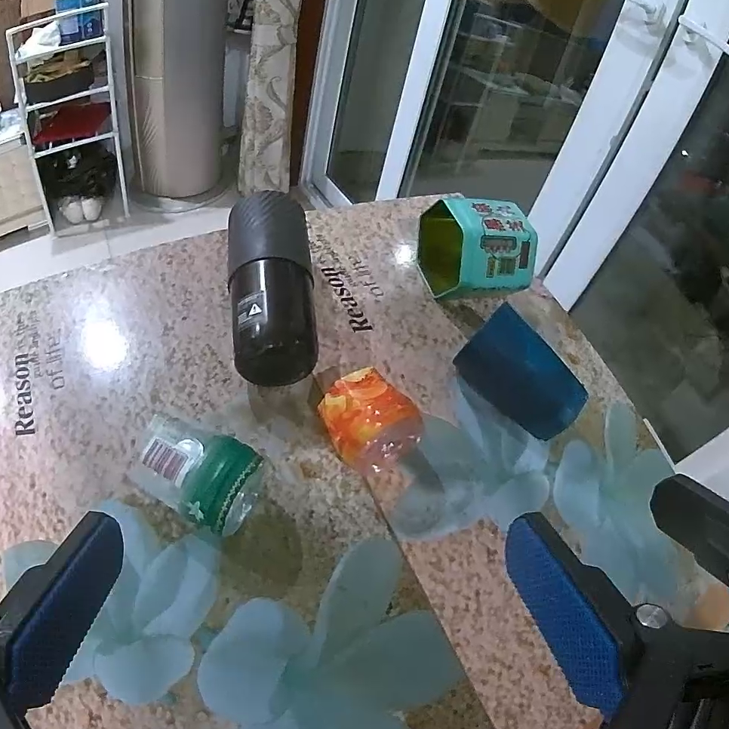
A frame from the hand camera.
What depth would a depth sensor at the camera report for the teal box seen at column 472, row 245 (m)? 0.392 meters
Planning a pinch grasp: is the black cylinder seen at column 275, row 344 narrower than the 0.04 meters finger gap? (yes/no) no
